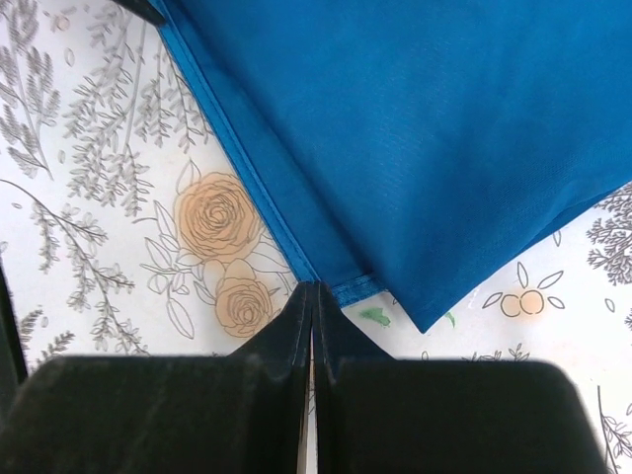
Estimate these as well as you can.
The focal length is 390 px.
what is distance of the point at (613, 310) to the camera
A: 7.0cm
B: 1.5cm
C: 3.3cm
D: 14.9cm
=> D: 14.9cm
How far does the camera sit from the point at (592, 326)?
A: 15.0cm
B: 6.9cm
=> A: 15.0cm
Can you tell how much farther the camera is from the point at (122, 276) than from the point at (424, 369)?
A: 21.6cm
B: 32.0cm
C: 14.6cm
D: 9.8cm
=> C: 14.6cm
